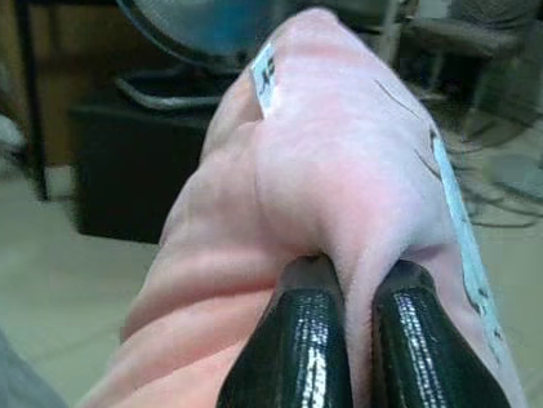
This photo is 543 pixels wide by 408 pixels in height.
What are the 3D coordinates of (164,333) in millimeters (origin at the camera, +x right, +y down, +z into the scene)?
(-24, 29, 119)

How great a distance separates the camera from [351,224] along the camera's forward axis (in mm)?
89

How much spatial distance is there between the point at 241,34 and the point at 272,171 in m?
1.012

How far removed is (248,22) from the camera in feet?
3.512

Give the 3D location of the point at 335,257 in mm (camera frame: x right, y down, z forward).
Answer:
(11, 9, 87)

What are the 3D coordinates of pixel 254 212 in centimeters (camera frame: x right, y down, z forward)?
(-0.4, 0.2, 12.0)

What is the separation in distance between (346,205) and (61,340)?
0.908m

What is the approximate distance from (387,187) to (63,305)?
964mm

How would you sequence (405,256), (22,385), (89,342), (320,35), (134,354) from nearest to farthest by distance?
(405,256) → (134,354) → (320,35) → (22,385) → (89,342)

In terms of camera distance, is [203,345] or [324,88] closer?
[203,345]

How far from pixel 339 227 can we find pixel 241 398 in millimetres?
37

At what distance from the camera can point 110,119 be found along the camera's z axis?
39.77 inches

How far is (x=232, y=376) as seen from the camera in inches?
2.63

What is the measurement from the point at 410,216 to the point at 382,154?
0.81 inches

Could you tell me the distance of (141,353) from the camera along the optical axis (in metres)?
0.120

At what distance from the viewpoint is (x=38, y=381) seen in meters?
0.508

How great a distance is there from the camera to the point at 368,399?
7.1 centimetres

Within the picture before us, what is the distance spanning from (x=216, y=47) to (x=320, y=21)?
2.921 ft

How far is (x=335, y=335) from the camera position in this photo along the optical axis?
0.218 feet

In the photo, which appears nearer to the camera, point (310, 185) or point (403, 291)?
point (403, 291)

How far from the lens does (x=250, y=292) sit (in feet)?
0.374

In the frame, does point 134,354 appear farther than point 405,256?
Yes

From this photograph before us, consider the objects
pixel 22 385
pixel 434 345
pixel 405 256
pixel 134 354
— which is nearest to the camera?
pixel 434 345
